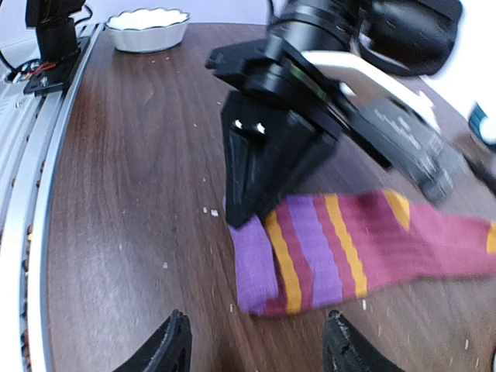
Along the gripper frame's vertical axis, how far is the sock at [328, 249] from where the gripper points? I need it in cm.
Down: 2.5 cm
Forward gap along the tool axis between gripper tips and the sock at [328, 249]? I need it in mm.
79 mm
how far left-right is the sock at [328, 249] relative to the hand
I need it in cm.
Right: 5.1 cm
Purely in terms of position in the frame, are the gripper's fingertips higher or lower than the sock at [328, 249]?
Lower
